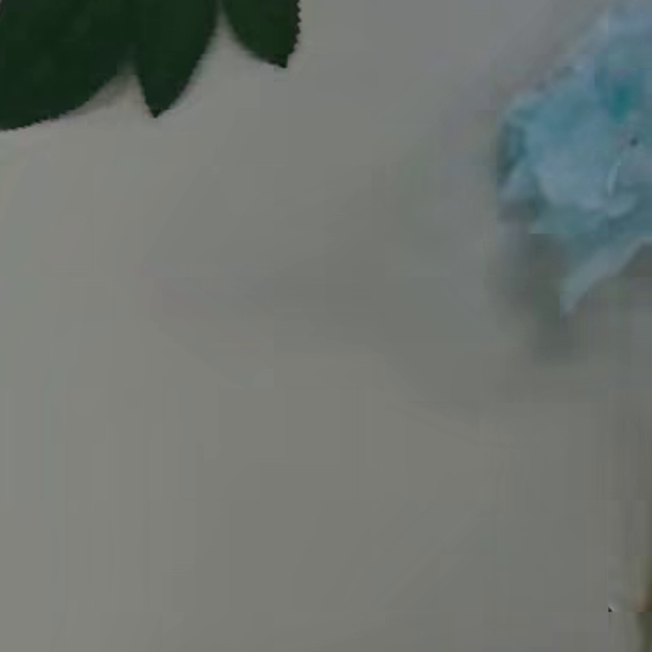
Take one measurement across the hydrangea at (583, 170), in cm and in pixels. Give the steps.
Real span ≈ 10.4 cm
Edge pixels: (583, 39), (583, 293)
Apparent span = 293 − 39 = 254 px
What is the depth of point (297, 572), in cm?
25.9
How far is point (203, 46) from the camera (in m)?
0.251
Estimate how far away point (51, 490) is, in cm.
24.6
